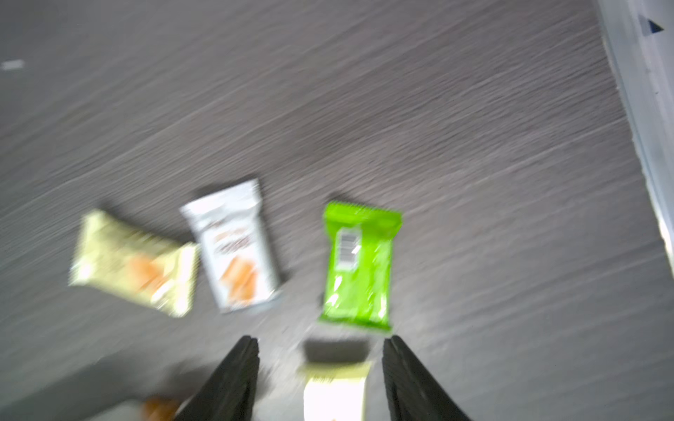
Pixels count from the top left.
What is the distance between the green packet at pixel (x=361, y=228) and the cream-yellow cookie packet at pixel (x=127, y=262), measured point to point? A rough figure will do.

7 in

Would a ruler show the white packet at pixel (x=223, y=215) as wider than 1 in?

yes

